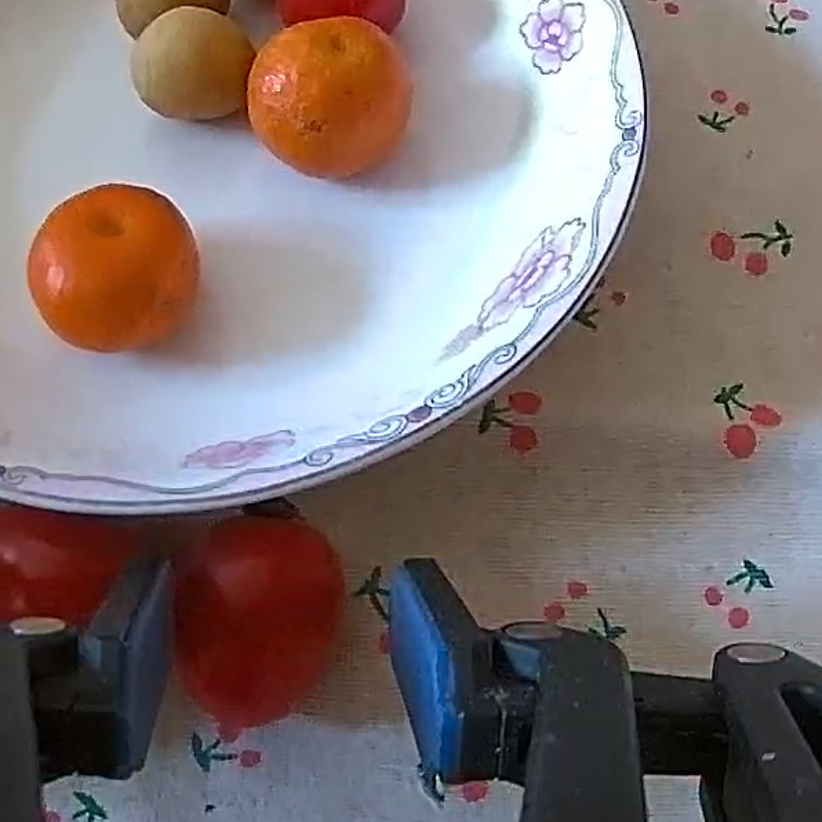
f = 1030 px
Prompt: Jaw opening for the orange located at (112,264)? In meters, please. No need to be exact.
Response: Around 0.03 meters.

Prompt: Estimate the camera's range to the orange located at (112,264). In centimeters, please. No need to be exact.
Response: Around 19 centimeters.

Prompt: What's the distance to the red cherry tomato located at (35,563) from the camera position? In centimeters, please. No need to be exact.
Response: Around 16 centimeters.

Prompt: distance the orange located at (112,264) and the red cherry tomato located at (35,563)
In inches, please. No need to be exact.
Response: Around 2 inches.

